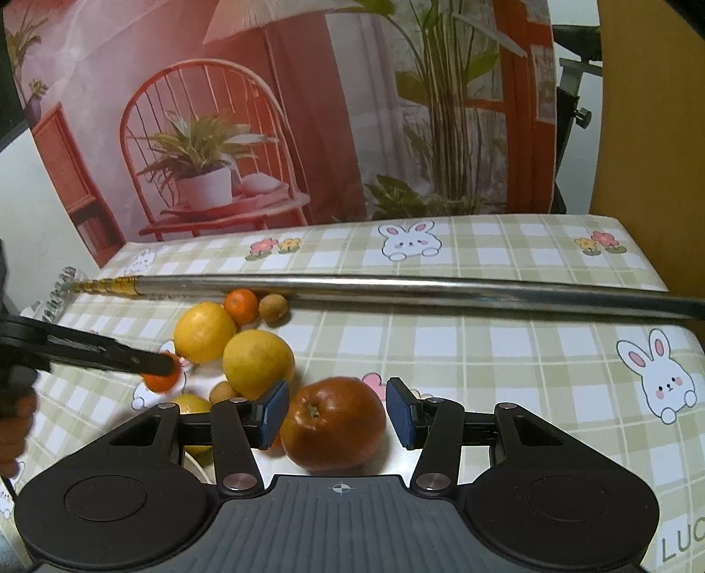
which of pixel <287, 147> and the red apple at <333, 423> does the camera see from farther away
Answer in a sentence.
Of pixel <287, 147> and the red apple at <333, 423>, the one with the larger depth is pixel <287, 147>.
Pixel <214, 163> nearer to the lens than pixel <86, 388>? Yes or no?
no
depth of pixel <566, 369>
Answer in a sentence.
Pixel <566, 369> sits 22 cm from the camera.
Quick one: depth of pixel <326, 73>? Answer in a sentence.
The depth at pixel <326, 73> is 46 cm.
